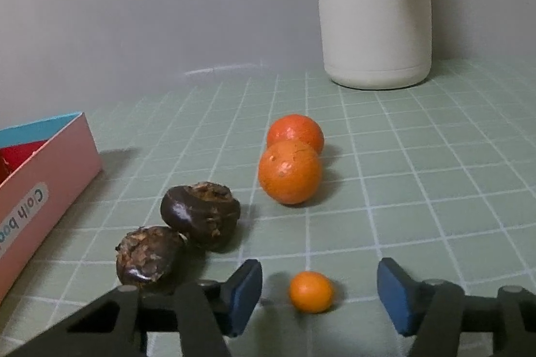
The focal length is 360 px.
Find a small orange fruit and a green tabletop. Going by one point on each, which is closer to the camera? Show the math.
Small orange fruit: pixel (310, 292), depth ≈ 15.4 cm
Green tabletop: pixel (498, 193), depth ≈ 22.2 cm
Compare the depths: 15.4 < 22.2
Answer: small orange fruit
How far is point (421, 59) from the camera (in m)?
0.387
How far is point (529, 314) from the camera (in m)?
0.077
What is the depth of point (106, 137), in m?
0.373
